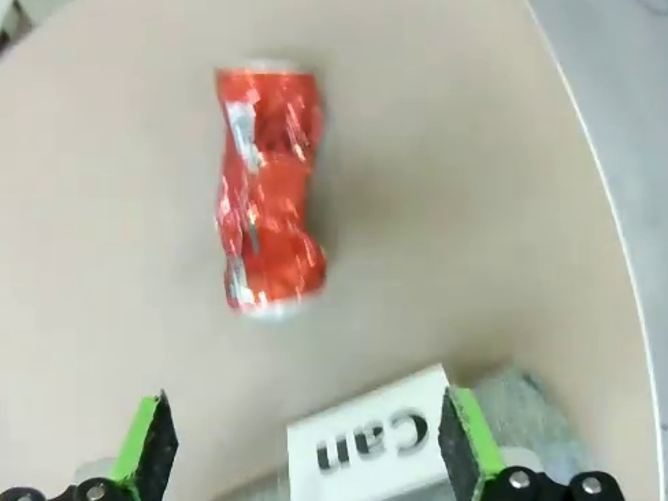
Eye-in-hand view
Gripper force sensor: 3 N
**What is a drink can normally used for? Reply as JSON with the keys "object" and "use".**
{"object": "drink can", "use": "holding a beverage"}

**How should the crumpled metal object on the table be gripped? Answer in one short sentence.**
Grip it gently around its middle, since the dented thin metal gives way easily and may have sharp creases.

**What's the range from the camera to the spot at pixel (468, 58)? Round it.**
0.26 meters.

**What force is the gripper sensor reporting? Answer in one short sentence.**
The gripper force sensor reads 3 N.

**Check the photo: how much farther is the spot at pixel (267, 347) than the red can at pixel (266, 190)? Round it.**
0.06 meters.

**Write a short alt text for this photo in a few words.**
Crushed red can on a beige table

